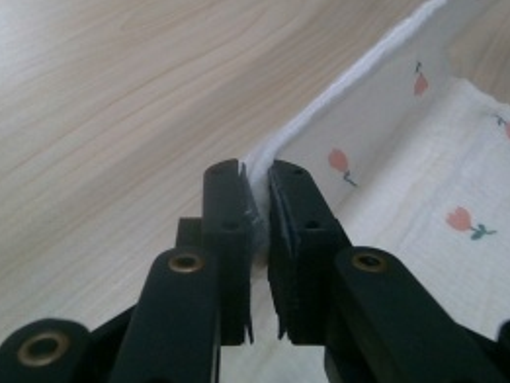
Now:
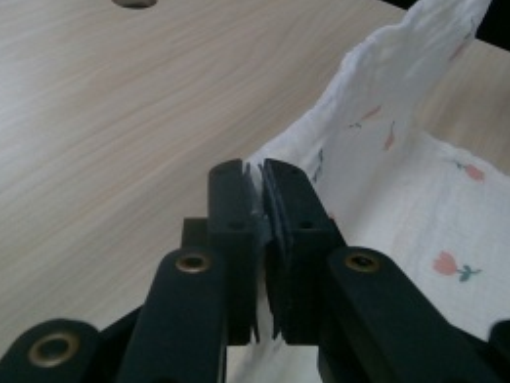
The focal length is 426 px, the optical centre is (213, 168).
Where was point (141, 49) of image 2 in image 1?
out of view
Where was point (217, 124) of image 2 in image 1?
[269, 89]
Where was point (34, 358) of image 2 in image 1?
on the gripper
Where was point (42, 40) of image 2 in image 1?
out of view
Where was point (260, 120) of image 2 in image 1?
[317, 87]
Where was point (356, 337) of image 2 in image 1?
on the gripper
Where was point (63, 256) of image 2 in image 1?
[98, 246]
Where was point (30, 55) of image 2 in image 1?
out of view
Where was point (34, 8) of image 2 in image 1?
out of view
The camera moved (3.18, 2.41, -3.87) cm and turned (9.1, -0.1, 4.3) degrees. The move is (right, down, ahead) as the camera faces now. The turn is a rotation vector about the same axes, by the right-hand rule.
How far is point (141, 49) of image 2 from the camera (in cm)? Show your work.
In image 1: out of view, so can't triangulate
Depth ≈ 38.8 cm
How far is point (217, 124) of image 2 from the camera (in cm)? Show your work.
In image 1: (269, 89)
Lens distortion: small
With the camera's turn undone = (269, 89) rotated by (-9.1, 0.1, -4.3) degrees = (265, 154)
Parallax in x = 265 − 217 = 48 px
Pixels from centre = 265 − 213 = 52 px
Depth = (focal length × move right − pixels from centre × move ahead) / parallax = (426 × 3.18 − 52 × (-3.87)) / 48 = (1354.68 − (-201.24)) / 48 = 1555.92 / 48 = 32.4 cm
